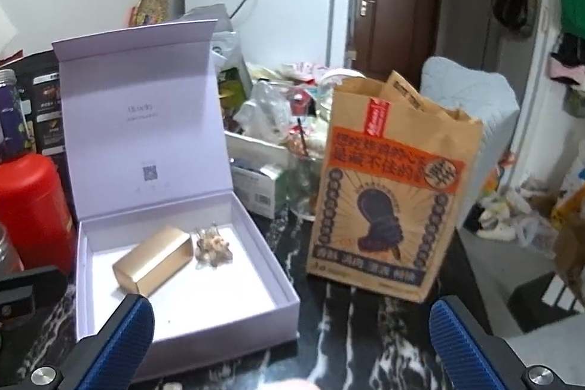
(1) Does the printed paper bag at (x=401, y=155) measure wider than 30 cm?
Solution: Nope.
(2) Express, in the camera's frame, the shift needed to bring the red canister at (x=25, y=193) to the location of the printed paper bag at (x=401, y=155): left/right, up/down, forward/back. Answer in centimetres. Count right and up and forward as positive.
Solution: (+40.5, +3.7, +1.2)
(3) From the red canister at (x=25, y=193), in which camera directions and by how much does the purple carton at (x=149, y=163) lie? Left/right, up/down, forward/back please. Answer in centimetres. Positive means right and up and forward.
Solution: (+10.9, +3.9, +12.8)
